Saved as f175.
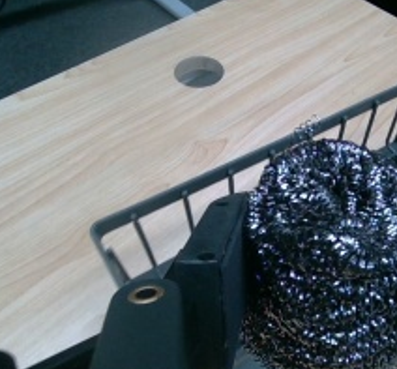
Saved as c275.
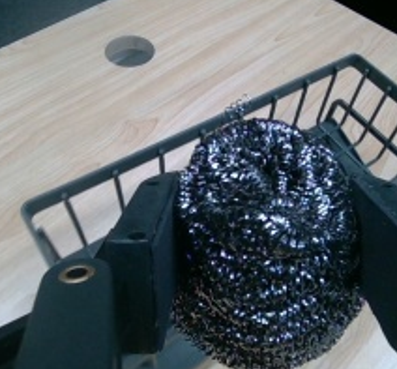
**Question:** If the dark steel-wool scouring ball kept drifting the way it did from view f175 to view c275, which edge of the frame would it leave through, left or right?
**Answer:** Left

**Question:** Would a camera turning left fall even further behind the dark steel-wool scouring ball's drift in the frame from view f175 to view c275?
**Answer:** No

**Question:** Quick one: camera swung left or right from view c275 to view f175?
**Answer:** Left

